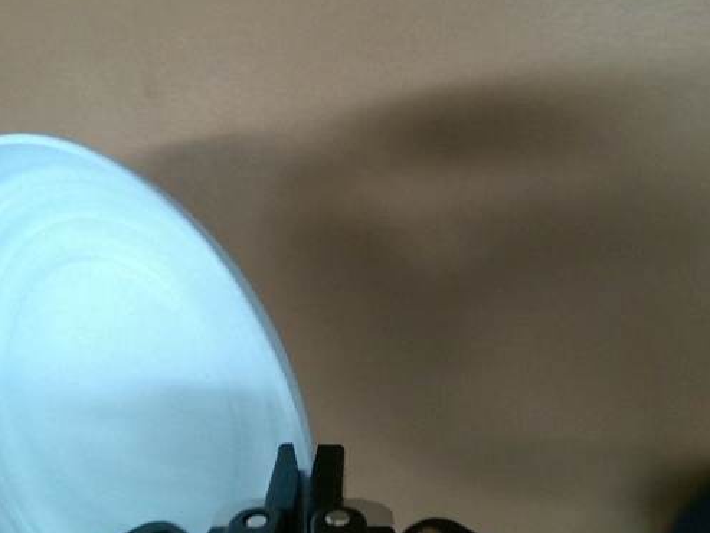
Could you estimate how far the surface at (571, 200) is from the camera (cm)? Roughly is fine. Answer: I'd say 23 cm.
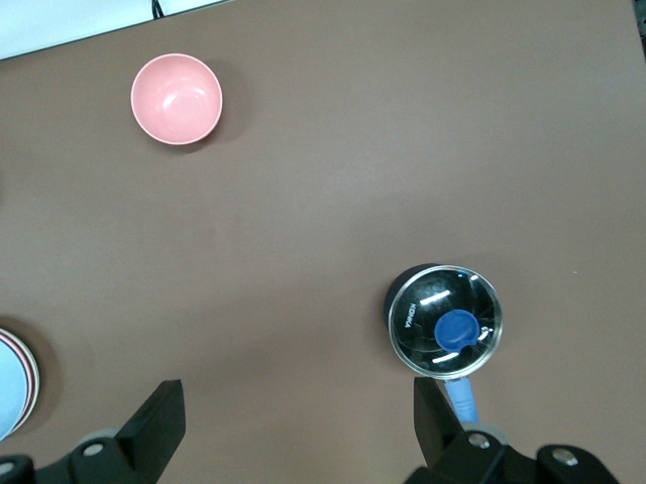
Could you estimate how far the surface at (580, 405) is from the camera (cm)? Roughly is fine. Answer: I'd say 68 cm.
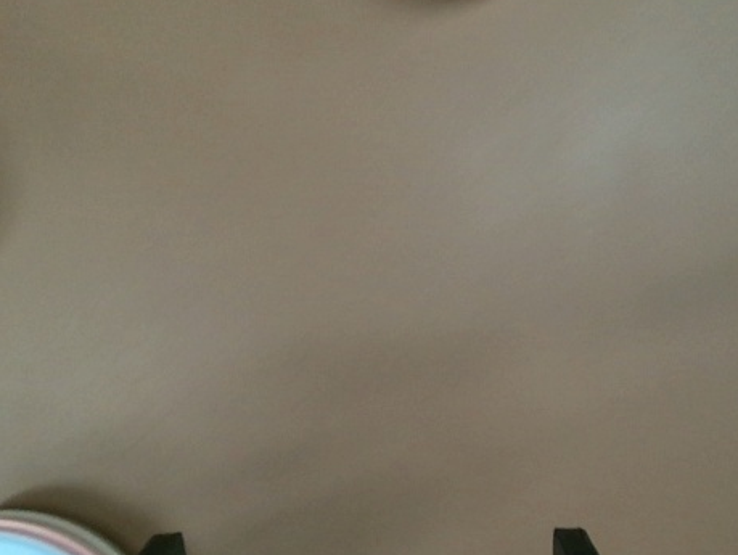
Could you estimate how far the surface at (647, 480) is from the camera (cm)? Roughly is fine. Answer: I'd say 36 cm.
